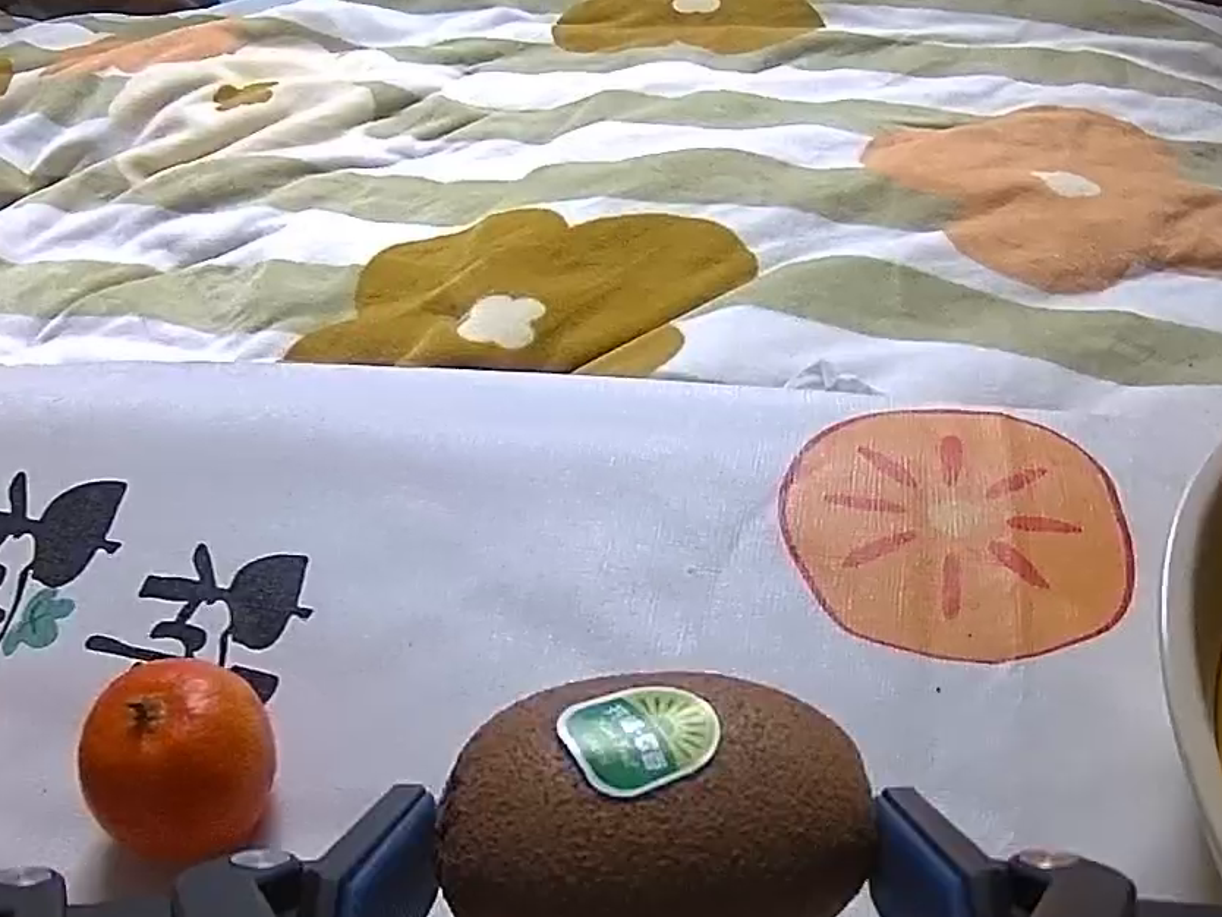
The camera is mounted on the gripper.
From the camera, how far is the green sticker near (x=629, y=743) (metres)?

approx. 0.13 metres

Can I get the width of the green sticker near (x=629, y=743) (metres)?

approx. 0.02 metres

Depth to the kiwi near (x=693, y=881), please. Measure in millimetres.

approx. 120 millimetres

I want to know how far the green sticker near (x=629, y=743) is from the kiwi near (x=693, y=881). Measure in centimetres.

approx. 2 centimetres

